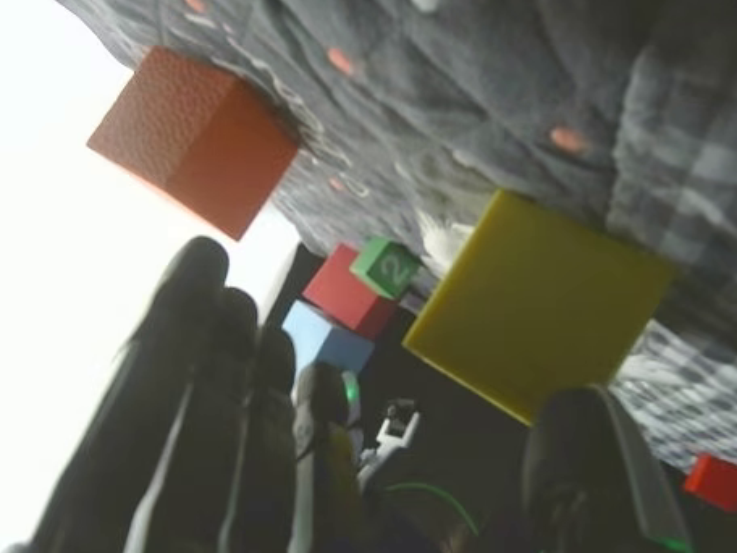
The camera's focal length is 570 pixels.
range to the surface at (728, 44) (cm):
7.8
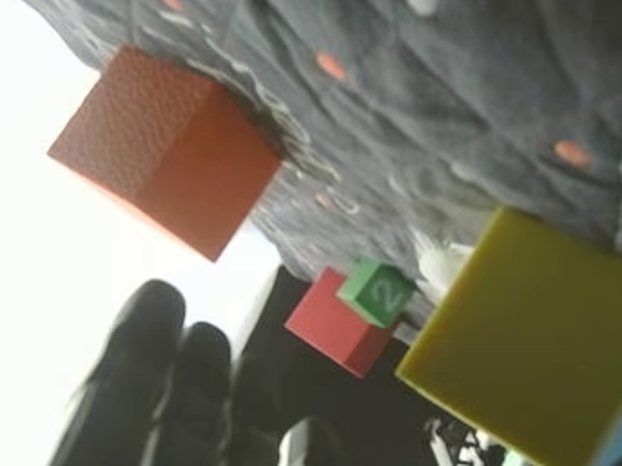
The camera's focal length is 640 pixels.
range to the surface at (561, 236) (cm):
14.9
